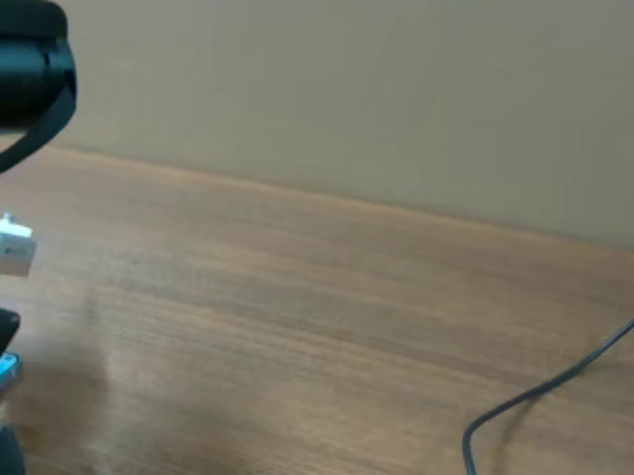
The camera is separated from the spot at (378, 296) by 49.5cm.
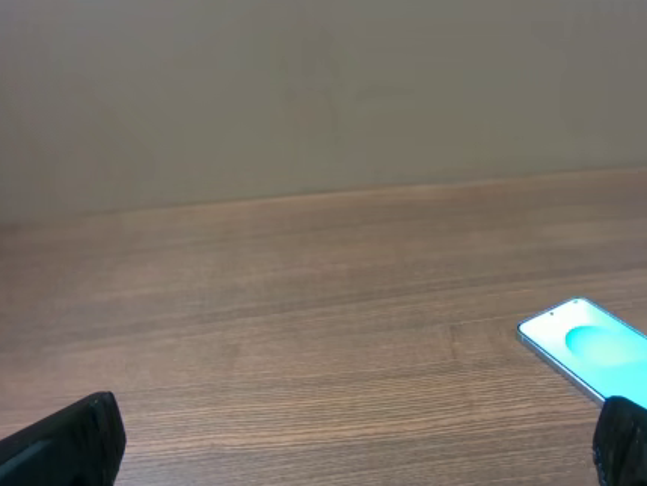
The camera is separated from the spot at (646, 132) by 58.5cm.
